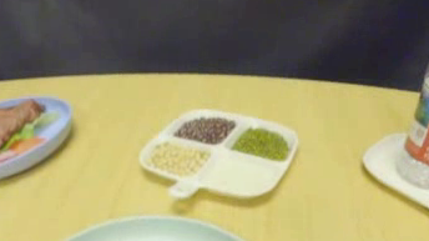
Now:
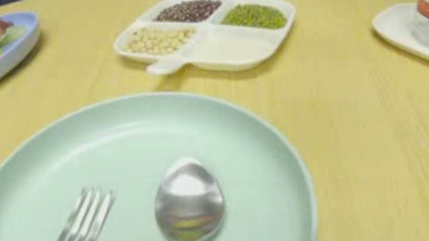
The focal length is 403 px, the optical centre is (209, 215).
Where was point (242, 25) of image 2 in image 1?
[251, 153]
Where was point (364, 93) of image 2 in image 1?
[345, 226]
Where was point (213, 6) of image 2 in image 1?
[228, 127]
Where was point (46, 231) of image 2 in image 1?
out of view
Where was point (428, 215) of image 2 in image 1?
out of view
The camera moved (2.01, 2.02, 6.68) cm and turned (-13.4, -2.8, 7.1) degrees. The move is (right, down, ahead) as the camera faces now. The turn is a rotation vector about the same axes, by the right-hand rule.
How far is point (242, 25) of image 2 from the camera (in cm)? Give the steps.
Same point in image 1: (251, 153)
Lens distortion: too large to triangulate
Estimated depth: about 35.0 cm
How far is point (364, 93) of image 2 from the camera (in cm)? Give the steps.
Same point in image 1: (345, 226)
Lens distortion: too large to triangulate
Estimated depth: about 28.4 cm
